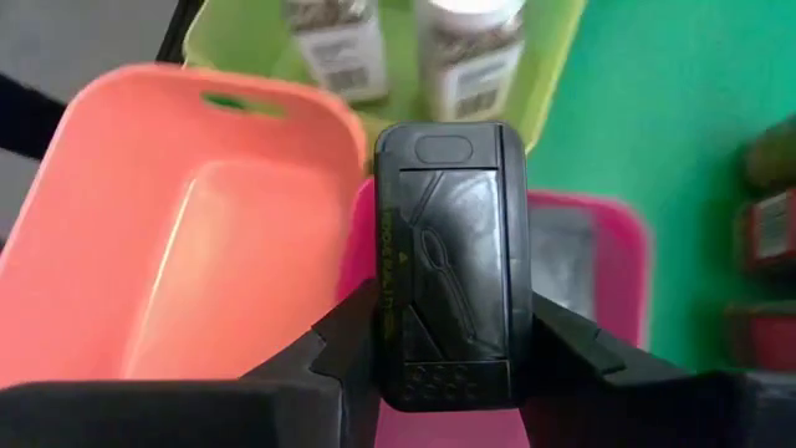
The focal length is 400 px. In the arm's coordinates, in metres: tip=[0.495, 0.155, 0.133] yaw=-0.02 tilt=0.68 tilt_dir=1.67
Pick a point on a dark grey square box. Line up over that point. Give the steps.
Dark grey square box: at (450, 249)
Where the gripper would land: (442, 295)
Gap right in the picture ≈ 0.002 m
Gap up in the picture ≈ 0.004 m
Picture right, in the arm's axes = (cos(yaw), sin(yaw)) = (cos(-0.02), sin(-0.02)) = (1.000, -0.020)
Picture up, in the arm's axes = (-sin(yaw), cos(yaw)) = (0.020, 1.000)
Move = gap right × picture right + gap up × picture up = 0.002 × (1.000, -0.020) + 0.004 × (0.020, 1.000) = (0.002, 0.004) m
Target = tip + move = (0.495, 0.155) + (0.002, 0.004) = (0.497, 0.159) m
Length of the move = √(0.002² + 0.004²) = 0.004 m
Lined up already (within 0.02 m)? 0.004 < 0.02, so yes
